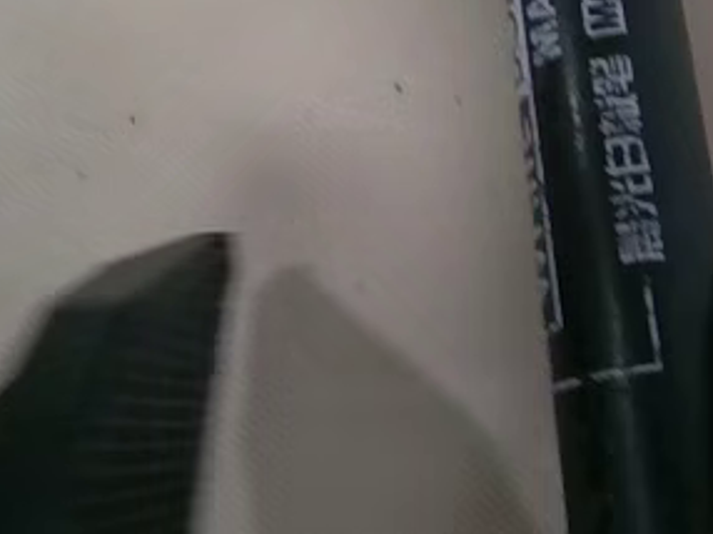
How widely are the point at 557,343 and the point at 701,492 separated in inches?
0.70

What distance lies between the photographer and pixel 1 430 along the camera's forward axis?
69 mm

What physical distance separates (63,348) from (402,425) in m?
0.040

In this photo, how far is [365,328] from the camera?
0.350 feet

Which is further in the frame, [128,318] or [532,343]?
[532,343]

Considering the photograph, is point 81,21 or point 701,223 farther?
point 81,21

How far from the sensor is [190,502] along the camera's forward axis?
0.086 m

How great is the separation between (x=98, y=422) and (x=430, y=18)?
0.064m

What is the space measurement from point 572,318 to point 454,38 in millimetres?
40

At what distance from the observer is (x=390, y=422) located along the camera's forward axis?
0.340 feet

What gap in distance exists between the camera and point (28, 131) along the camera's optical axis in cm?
12.0

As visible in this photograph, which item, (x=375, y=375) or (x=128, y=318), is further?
(x=375, y=375)

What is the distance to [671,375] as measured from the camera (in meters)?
0.085

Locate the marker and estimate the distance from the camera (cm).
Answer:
[631, 250], 8.8 cm

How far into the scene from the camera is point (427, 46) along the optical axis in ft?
0.373

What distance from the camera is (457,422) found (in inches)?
4.04

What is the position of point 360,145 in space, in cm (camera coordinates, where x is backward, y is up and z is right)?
(-11.2, 1.4, 0.1)

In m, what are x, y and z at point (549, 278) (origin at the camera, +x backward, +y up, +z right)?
(-0.092, -0.001, 0.018)
